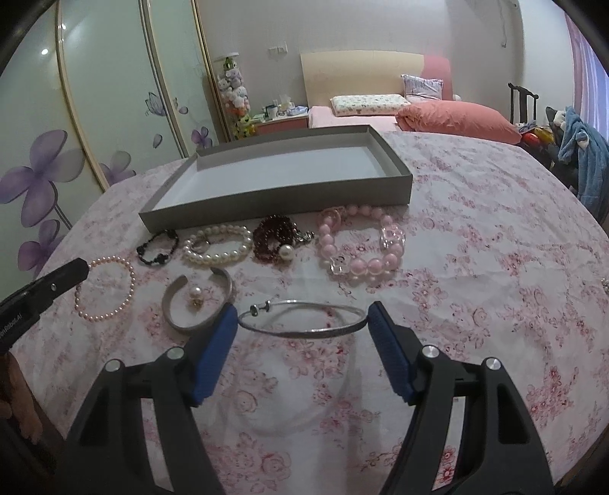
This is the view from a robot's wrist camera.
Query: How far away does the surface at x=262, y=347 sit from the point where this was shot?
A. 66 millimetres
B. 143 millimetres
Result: B.
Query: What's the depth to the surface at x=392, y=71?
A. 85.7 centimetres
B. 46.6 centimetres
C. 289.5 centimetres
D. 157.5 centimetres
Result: D.
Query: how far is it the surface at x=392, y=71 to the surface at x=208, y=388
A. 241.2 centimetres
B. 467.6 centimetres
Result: A.
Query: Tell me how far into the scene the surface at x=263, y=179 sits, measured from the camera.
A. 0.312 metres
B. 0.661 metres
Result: A.
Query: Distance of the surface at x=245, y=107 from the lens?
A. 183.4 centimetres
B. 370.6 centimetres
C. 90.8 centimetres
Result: A.
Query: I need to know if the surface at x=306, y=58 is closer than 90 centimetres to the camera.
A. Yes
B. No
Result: B.
